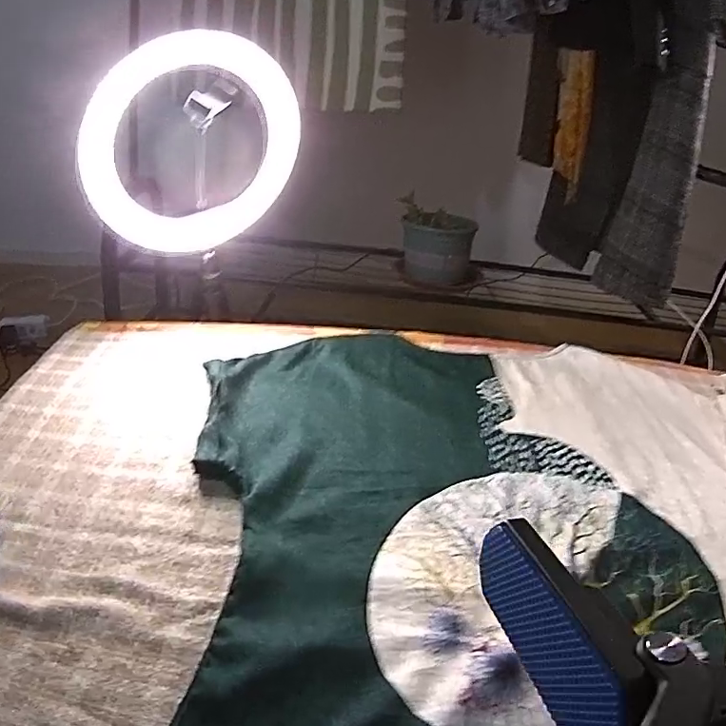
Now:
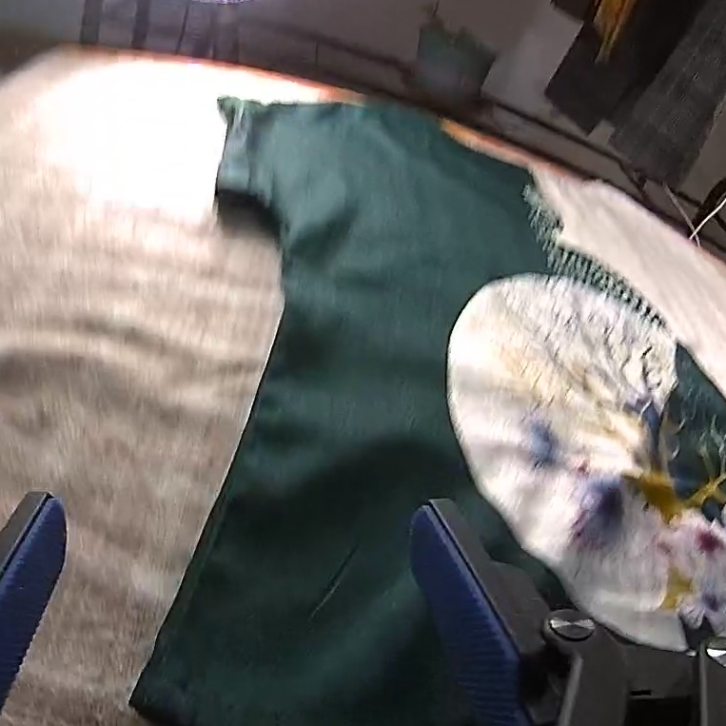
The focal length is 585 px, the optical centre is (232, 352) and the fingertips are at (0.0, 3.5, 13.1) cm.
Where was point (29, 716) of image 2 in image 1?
out of view
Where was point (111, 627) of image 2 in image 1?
out of view
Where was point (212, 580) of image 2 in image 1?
out of view
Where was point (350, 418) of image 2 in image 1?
[283, 636]
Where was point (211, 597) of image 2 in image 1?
out of view
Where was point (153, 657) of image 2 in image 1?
out of view
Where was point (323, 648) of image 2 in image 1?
out of view
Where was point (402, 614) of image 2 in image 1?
out of view
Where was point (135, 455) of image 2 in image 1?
[132, 673]
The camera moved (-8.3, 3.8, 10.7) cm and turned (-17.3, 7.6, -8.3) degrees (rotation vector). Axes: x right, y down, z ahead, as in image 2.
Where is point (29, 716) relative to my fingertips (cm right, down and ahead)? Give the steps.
In image 1: out of view, so can't triangulate
Estimated depth ≈ 14.4 cm
Right of the camera ≈ -6.1 cm
Down from the camera ≈ 11.0 cm
From the fingertips = (right, down, depth) - fingertips = (-6.1, 11.0, 14.4) - (0.0, 3.5, 13.1) = (-6.1, 7.5, 1.3) cm
Would the fingertips close on that exact spot? no
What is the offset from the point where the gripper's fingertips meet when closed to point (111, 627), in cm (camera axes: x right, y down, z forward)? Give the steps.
In image 1: out of view, so can't triangulate
Estimated depth ≈ 17.1 cm
Right of the camera ≈ -3.9 cm
Down from the camera ≈ 8.9 cm
From the fingertips = (right, down, depth) - fingertips = (-3.9, 8.9, 17.1) - (0.0, 3.5, 13.1) = (-3.9, 5.4, 4.0) cm
Would the fingertips close on that exact spot? no
